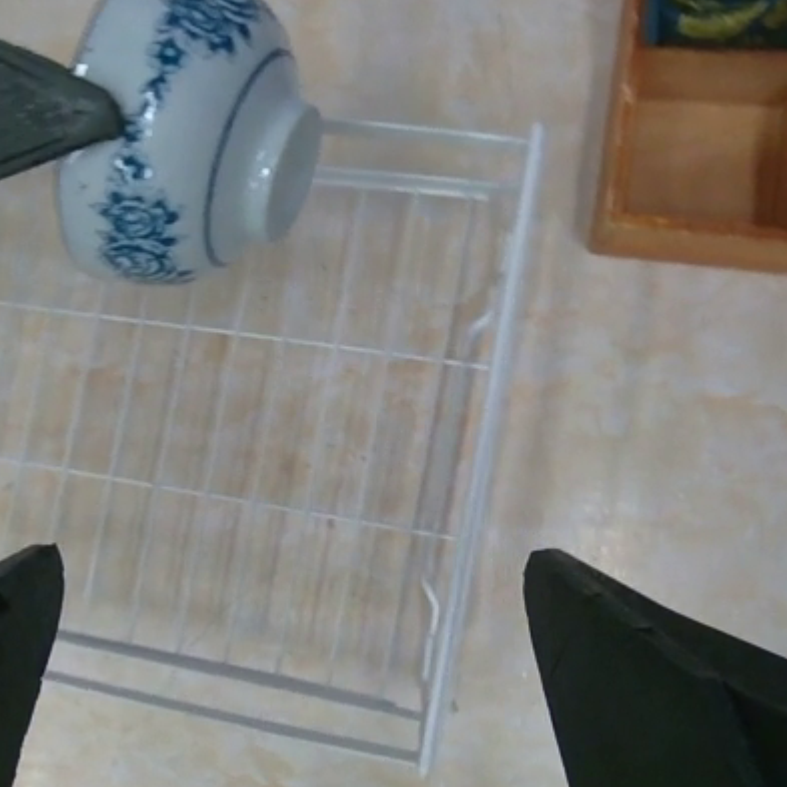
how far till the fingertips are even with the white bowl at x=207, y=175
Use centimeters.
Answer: 13.7 cm.
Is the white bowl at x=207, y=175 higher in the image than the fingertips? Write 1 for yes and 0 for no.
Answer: 1.
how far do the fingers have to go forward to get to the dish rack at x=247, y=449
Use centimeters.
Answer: 20.7 cm.
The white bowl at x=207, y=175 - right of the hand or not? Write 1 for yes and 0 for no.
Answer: 0
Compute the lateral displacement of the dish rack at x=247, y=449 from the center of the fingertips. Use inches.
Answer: Left 1.3 in.
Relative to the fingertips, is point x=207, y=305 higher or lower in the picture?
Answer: Higher.
